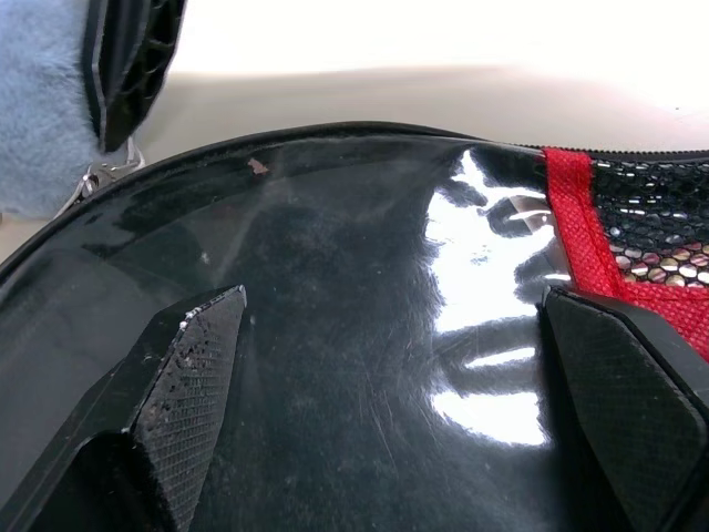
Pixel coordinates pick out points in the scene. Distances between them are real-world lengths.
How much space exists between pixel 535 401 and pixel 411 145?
0.07 meters

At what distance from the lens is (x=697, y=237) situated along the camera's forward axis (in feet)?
0.34

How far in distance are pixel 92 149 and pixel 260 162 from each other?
5.1 centimetres

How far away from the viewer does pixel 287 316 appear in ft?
0.35

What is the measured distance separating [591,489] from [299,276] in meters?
0.08

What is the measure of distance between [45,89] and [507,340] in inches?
5.22

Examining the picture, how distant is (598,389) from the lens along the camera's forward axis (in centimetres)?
7.7

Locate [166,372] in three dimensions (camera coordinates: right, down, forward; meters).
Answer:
(-0.028, 0.015, 0.065)

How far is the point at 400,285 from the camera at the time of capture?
108mm

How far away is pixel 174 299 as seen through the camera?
111 mm

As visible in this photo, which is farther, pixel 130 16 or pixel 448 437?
pixel 130 16

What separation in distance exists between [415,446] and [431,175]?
0.07m

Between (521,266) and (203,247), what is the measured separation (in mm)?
83

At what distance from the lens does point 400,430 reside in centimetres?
9.0

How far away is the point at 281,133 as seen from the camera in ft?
0.42

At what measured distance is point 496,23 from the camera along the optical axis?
0.20 meters

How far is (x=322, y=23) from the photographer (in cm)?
21.1

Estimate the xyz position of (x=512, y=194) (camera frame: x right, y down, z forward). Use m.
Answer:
(0.043, -0.020, 0.117)

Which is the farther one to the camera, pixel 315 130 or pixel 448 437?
pixel 315 130

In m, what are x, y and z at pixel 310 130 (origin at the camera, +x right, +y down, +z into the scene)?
(-0.013, -0.041, 0.127)

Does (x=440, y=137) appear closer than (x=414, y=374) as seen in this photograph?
No
